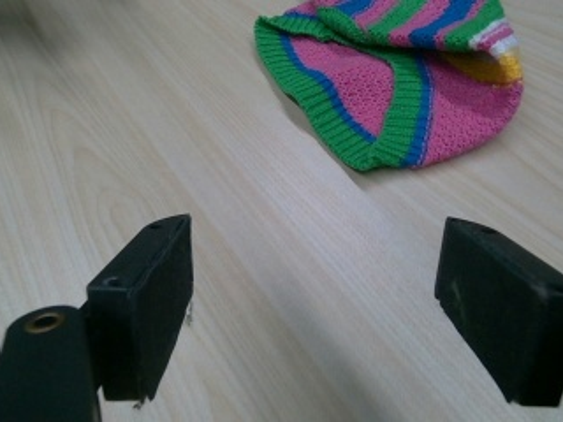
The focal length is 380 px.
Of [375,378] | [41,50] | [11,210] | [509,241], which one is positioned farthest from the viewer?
[41,50]

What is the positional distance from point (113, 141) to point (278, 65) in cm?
10.9

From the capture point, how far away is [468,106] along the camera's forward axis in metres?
0.200

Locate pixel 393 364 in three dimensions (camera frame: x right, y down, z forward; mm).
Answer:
(43, 59, 147)

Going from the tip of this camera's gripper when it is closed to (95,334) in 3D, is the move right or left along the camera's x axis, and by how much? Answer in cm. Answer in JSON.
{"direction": "left", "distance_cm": 4.1}

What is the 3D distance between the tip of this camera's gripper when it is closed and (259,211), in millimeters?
78

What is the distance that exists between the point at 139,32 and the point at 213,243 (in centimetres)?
18.7

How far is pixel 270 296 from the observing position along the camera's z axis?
16.5cm

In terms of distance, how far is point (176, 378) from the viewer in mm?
151

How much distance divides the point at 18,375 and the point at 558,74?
272 millimetres

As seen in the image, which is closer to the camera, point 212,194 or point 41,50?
point 212,194

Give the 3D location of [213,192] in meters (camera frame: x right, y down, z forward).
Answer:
(-0.035, -0.009, 0.196)

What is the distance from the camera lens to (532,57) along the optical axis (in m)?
0.225

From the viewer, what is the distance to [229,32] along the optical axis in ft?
0.869

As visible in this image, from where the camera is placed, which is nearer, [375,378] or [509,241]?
[509,241]

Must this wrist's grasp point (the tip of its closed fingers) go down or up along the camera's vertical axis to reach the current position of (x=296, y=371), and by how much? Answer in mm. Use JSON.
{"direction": "down", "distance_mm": 54}

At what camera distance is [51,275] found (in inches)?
7.05

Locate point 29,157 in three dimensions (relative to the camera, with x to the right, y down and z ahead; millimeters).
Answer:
(-147, -31, 220)

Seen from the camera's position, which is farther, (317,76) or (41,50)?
(41,50)

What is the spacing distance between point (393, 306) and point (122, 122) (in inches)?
7.24

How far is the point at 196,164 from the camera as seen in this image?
0.676ft

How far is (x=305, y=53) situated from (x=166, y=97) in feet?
0.301

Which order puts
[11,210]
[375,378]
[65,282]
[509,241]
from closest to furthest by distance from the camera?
[509,241], [375,378], [65,282], [11,210]

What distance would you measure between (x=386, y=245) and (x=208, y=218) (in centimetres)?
8.5

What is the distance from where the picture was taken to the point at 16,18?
11.79 inches

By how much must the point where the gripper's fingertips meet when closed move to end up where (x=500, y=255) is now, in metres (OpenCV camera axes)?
(0.037, 0.001, -0.034)

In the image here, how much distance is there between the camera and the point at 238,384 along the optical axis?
0.148m
